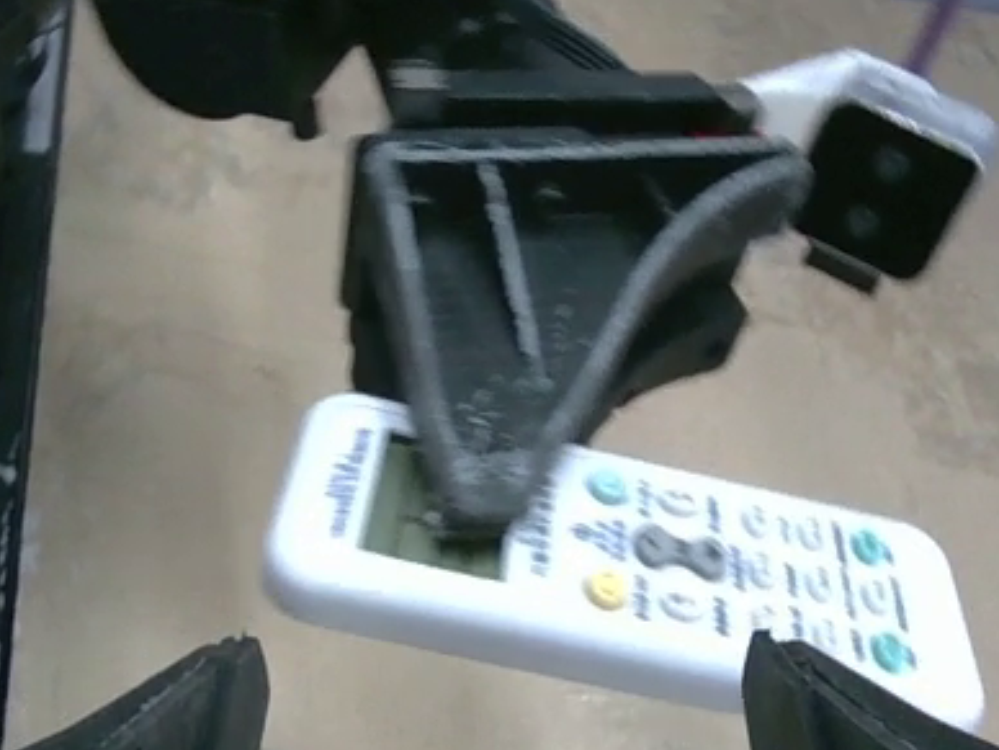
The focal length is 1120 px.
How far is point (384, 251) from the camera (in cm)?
22.3
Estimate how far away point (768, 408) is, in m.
0.54
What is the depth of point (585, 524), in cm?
20.5
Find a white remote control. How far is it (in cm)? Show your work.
Location: (655, 563)
Endpoints: (283, 497), (975, 659)
Apparent size = √((975 − 283)² + (659 − 497)²) = 711 px
Actual size ≈ 13.0 cm
Distance from the camera = focal length × actual size / apparent size = 1120 × 13.0 / 711 = 20.5 cm
